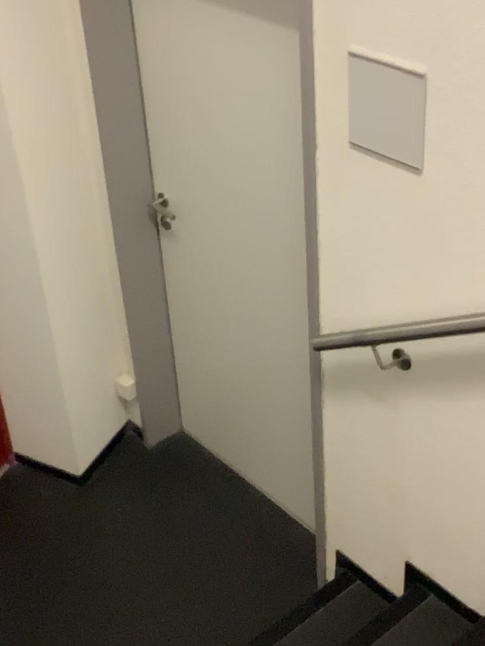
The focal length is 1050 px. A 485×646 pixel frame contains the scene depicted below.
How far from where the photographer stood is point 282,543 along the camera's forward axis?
11.4 feet

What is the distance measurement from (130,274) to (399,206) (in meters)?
1.48

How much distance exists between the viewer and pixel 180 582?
337cm

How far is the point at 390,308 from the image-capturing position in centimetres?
248

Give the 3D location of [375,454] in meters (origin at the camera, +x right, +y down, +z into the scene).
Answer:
(0.35, 0.35, 2.79)

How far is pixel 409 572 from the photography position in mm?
2920

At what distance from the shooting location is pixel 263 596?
10.8 feet

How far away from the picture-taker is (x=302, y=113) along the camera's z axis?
2.58 m

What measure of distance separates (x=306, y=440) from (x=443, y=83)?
1.49 metres

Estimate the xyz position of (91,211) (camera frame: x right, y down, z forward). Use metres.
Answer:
(-0.50, -0.37, 3.44)

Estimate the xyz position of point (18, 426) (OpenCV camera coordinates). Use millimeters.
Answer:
(-811, 372, 3786)

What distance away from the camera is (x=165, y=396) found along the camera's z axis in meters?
3.87

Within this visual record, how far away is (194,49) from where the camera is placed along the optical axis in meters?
2.91

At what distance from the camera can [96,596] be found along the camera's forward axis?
3.34 m
